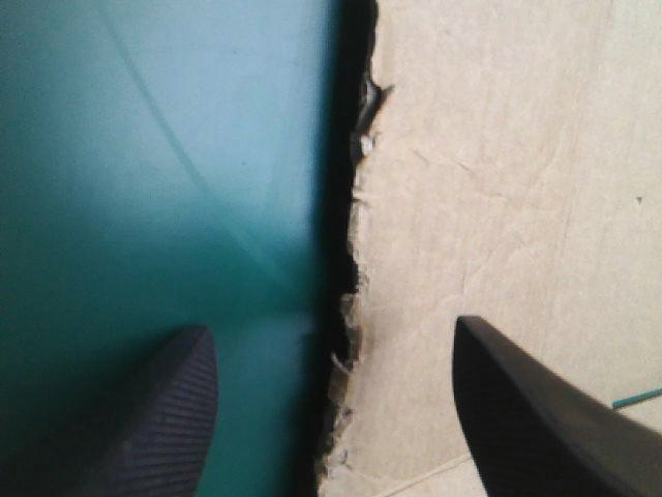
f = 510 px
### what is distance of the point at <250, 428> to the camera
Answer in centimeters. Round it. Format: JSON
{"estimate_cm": 13}

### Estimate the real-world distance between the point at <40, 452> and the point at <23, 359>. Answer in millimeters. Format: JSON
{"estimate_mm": 40}

